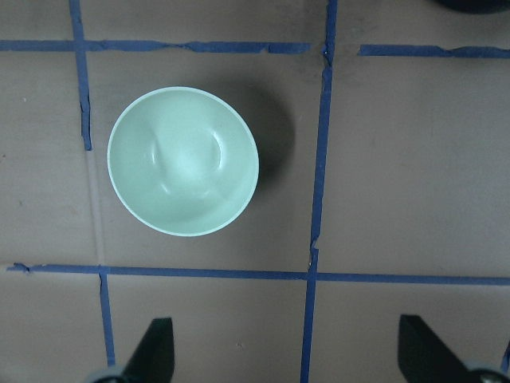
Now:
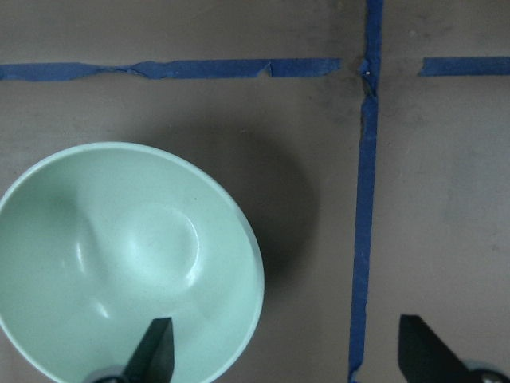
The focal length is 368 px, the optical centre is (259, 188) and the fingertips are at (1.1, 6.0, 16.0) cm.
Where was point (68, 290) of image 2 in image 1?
[146, 175]
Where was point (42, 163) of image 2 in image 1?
[140, 99]
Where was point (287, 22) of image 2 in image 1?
[279, 20]
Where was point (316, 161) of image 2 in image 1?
[294, 106]
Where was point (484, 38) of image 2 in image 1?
[397, 33]
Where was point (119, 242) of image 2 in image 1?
[173, 152]
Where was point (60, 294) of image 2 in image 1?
[143, 176]
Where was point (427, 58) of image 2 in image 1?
[362, 45]
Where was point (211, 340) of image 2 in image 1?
[225, 209]
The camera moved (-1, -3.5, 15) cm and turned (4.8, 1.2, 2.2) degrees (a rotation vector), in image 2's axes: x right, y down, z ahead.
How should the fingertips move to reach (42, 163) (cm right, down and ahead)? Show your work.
Same point in image 1: (140, 99)
Lens distortion: small
Without the rotation = (140, 99) rotated by (-4.8, -1.2, -2.2) degrees = (131, 135)
Disparity in x = 131 - 42 = 89 px
Pixels from centre = 131 - 259 = -128 px
Depth = (focal length * move right - pixels from centre * move ahead) / disparity = (368 * (-1) - (-128) * 15) / 89 = (-368 - (-1920)) / 89 = 1552 / 89 = 17.4 cm
Right of the camera = (x - centre x) * depth / focal length = (42 - 259) * 17.4 / 368 = -10.3 cm
Down from the camera = (y - centre y) * depth / focal length = (163 - 188) * 17.4 / 368 = -1.2 cm
Offset = (right, down, depth) - fingertips = (-10.3, -1.2, 17.4) - (1.1, 6.0, 16.0) = (-11.4, -7.2, 1.4) cm
Would the fingertips close on that exact spot? no
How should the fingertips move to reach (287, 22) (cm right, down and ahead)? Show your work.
Same point in image 1: (279, 20)
Lens distortion: small
Without the rotation = (279, 20) rotated by (-4.8, -1.2, -2.2) degrees = (265, 56)
Disparity in y = 56 - 22 = 34 px
Pixels from centre = 56 - 188 = -132 px
Depth = (focal length * move down - pixels from centre * move ahead) / disparity = (368 * (-3.5) - (-132) * 15) / 34 = (-1288 - (-1980)) / 34 = 692 / 34 = 20.4 cm
Right of the camera = (x - centre x) * depth / focal length = (287 - 259) * 20.4 / 368 = 1.6 cm
Down from the camera = (y - centre y) * depth / focal length = (22 - 188) * 20.4 / 368 = -9.2 cm
Offset = (right, down, depth) - fingertips = (1.6, -9.2, 20.4) - (1.1, 6.0, 16.0) = (0.5, -15.2, 4.4) cm
Would the fingertips close on that exact spot? no
